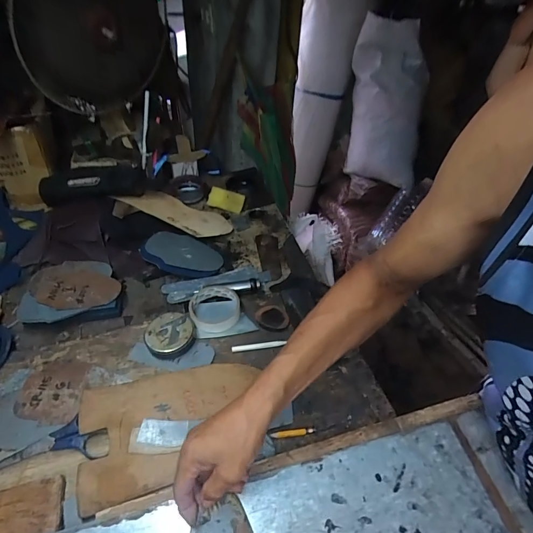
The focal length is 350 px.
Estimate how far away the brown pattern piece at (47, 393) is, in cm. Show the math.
Edge pixels: (15, 413), (90, 365)
Actual span across the line of sight ≈ 12.9 cm
Span in pixels = √((90 - 15)² + (413 - 365)²) = 89 px
Depth = focal length · actual span / span in pixels = 350 · 12.9 / 89 = 50.7 cm
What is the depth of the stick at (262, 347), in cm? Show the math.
Edge pixels: (231, 350), (286, 342)
Actual span across the line of sight ≈ 8.9 cm
Span in pixels = √((286 - 231)² + (350 - 342)²) = 56 px
Depth = focal length · actual span / span in pixels = 350 · 8.9 / 56 = 55.6 cm
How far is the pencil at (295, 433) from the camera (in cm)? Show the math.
Edge pixels: (269, 436), (314, 430)
Actual span across the line of sight ≈ 6.1 cm
Span in pixels = √((314 - 269)² + (436 - 430)²) = 45 px
Depth = focal length · actual span / span in pixels = 350 · 6.1 / 45 = 47.4 cm
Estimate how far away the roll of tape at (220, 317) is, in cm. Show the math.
Edge pixels: (188, 309), (240, 309)
Actual span across the line of sight ≈ 8.9 cm
Span in pixels = 240 - 188 = 52 px
Depth = focal length · actual span / span in pixels = 350 · 8.9 / 52 = 59.9 cm
